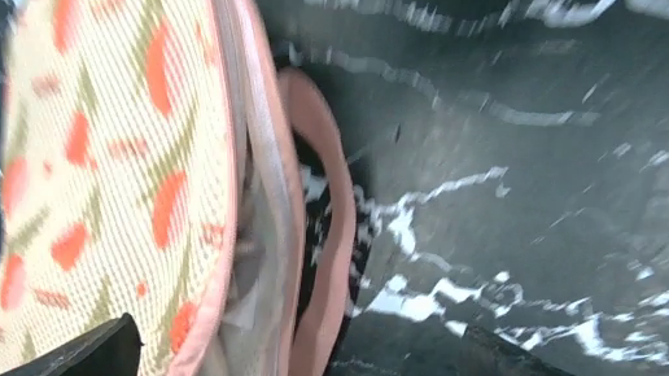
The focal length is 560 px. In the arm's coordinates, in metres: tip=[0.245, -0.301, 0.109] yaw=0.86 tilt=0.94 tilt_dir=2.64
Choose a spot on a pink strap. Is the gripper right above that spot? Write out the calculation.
Pink strap: at (314, 126)
Where the gripper would land: (365, 319)
Gap right in the picture ~ -0.023 m
Gap up in the picture ~ 0.087 m
Picture right, in the arm's axes = (cos(yaw), sin(yaw)) = (cos(0.86), sin(0.86)) = (0.652, 0.758)
Picture up, in the arm's axes = (-sin(yaw), cos(yaw)) = (-0.758, 0.652)
Move = gap right * picture right + gap up * picture up = -0.023 * (0.652, 0.758) + 0.087 * (-0.758, 0.652) = (-0.081, 0.039) m
New position = tip + move = (0.245, -0.301) + (-0.081, 0.039) = (0.164, -0.262) m
Length of the move = sqrt((-0.081)**2 + 0.039**2) = 0.090 m
Lined up (within 0.02 m)? 0.090 >= 0.02, so no
